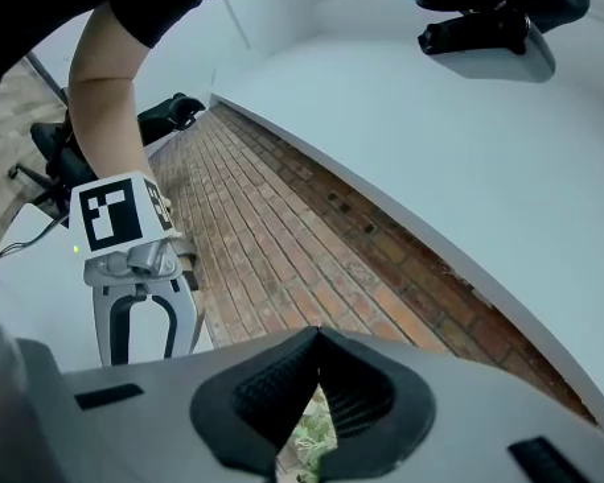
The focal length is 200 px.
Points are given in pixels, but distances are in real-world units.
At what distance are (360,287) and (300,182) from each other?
0.481m

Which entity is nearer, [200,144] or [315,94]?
[315,94]

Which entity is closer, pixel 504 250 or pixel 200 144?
pixel 504 250

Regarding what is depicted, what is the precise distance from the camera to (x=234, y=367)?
72 mm

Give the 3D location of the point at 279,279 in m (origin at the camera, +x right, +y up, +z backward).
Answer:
(-0.071, -0.118, -0.623)

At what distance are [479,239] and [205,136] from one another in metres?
1.864

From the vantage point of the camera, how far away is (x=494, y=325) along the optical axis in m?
0.341

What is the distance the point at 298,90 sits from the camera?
978 millimetres

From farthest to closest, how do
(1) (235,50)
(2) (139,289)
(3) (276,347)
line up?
1. (1) (235,50)
2. (2) (139,289)
3. (3) (276,347)

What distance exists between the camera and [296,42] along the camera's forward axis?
189.6 centimetres

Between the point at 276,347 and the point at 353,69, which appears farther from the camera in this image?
the point at 353,69

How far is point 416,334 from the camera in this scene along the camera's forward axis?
1.368 ft

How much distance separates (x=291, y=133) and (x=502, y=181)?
0.753 metres

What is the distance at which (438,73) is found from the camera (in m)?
0.650

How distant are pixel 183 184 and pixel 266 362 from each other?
4.592 feet

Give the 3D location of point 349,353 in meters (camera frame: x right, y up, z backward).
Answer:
(0.021, -0.051, -0.083)

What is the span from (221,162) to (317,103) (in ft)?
2.165

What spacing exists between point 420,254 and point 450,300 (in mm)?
145

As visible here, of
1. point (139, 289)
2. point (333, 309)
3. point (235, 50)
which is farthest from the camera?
point (235, 50)

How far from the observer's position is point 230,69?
5.923 feet

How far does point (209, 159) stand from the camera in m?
1.209

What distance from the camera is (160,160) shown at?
1.663m

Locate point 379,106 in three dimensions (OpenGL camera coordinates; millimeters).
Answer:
(300, 532, -648)
